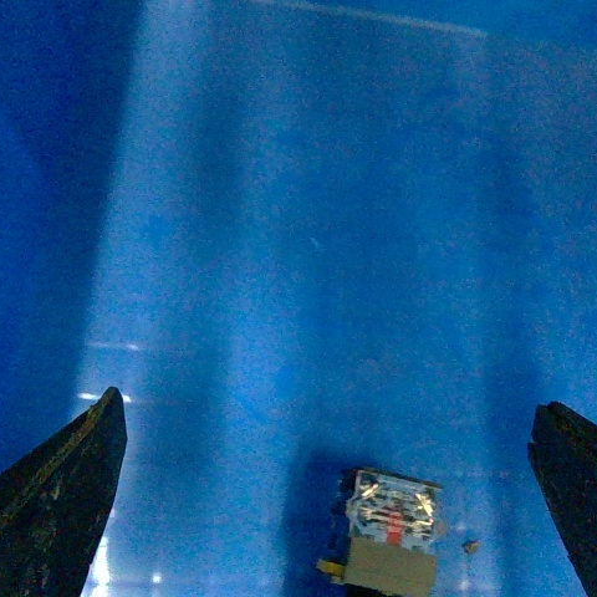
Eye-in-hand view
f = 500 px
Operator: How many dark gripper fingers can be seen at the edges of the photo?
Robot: Two
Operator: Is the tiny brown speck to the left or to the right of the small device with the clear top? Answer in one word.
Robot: Right
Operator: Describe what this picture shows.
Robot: A small boxy component with a clear section and a red part inside sits on a shiny blue surface, with a dark gripper finger at either side.
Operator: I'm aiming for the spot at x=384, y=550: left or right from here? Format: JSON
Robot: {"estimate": "right"}
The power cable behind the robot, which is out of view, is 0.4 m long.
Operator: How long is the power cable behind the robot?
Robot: 0.4 m
